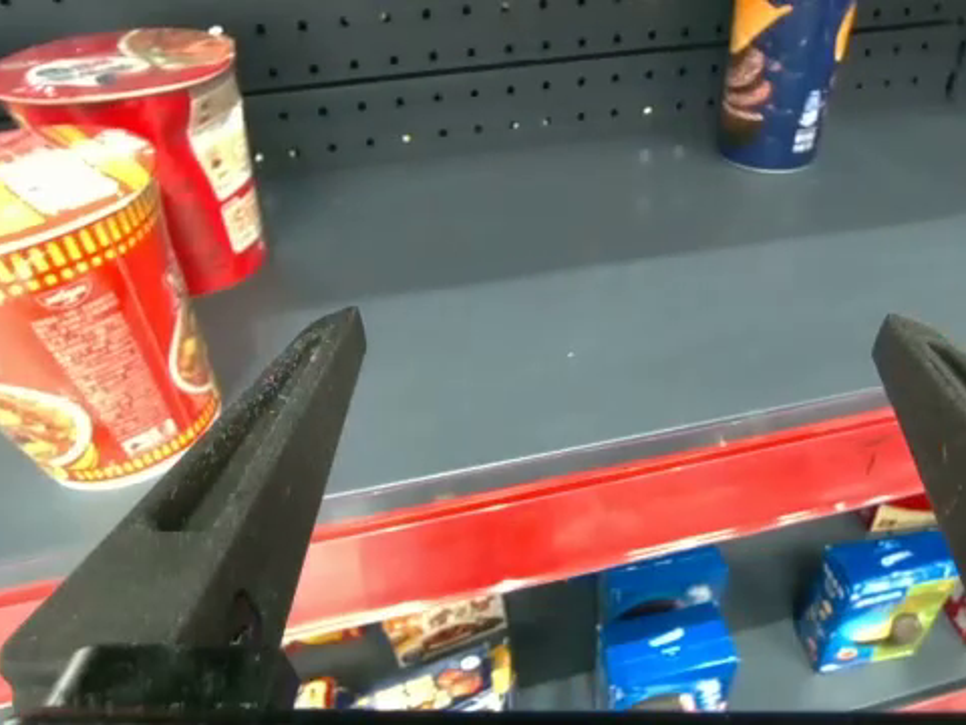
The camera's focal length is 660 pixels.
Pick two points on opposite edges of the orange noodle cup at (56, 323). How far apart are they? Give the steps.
Physical size ~ 12.2 cm
Edge pixels: (3, 133), (102, 488)
Apparent size = sqrt((102 - 3)**2 + (488 - 133)**2) = 369 px
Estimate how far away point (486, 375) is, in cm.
27.4
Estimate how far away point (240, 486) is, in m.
0.082
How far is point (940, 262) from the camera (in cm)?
33.5
